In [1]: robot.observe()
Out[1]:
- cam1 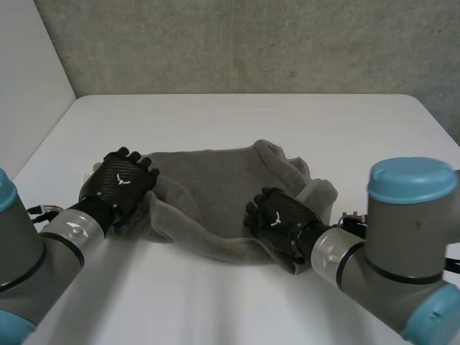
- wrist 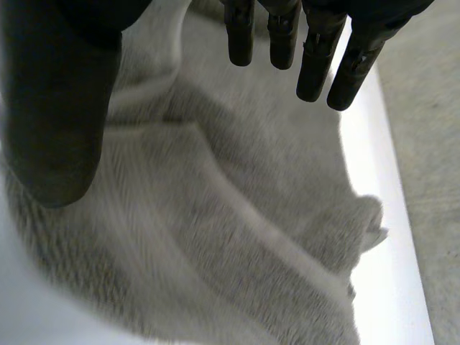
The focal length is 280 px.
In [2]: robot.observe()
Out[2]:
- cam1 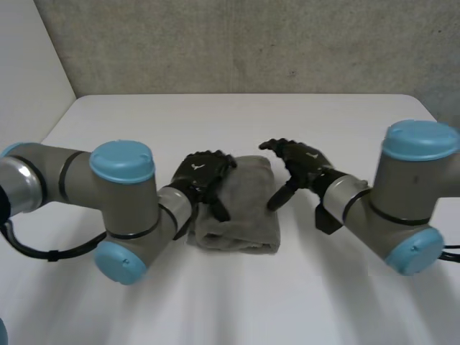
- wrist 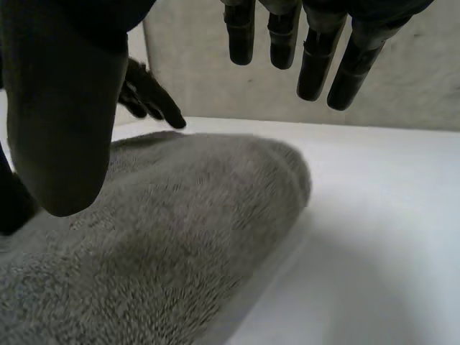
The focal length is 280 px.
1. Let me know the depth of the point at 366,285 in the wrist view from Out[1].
40.7 cm from the camera.
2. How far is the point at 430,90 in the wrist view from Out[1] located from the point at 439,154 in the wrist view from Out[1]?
16.2 cm
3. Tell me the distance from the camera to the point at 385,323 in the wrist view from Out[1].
40.6 cm from the camera.
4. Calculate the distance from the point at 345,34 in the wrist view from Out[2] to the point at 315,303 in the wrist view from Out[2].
Around 53.7 cm, point to point.
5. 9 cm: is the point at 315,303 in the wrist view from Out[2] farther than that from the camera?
Yes
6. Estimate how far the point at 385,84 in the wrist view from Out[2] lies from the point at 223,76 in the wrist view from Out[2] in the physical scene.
They're about 39.1 cm apart.
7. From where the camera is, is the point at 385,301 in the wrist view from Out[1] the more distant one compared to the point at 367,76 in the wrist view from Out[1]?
No
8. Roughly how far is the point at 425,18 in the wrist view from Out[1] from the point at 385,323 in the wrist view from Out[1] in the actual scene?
The distance is about 73.0 cm.
